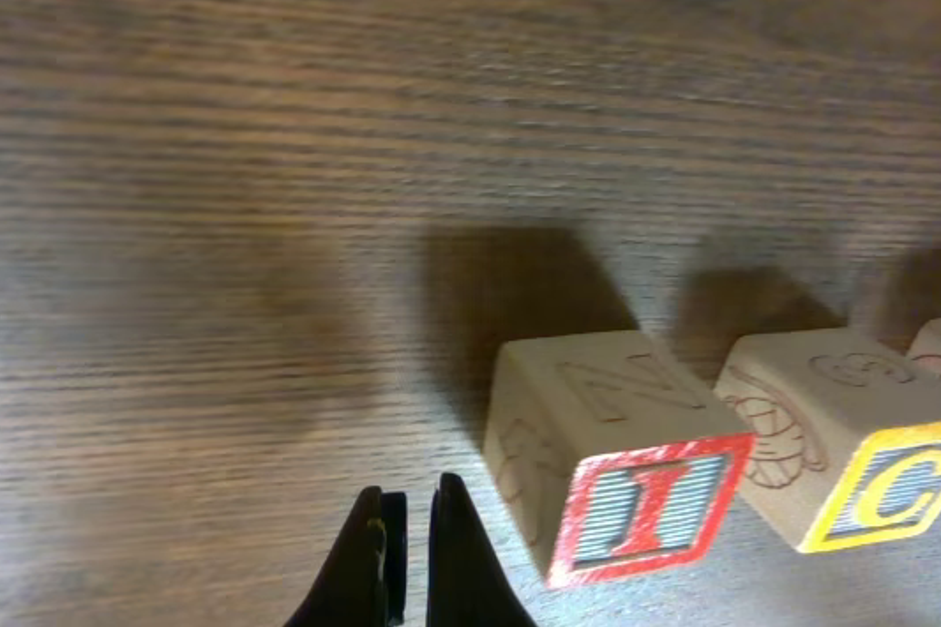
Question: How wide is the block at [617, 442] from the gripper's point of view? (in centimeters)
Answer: roughly 4.3cm

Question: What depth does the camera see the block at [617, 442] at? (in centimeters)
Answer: roughly 8.1cm

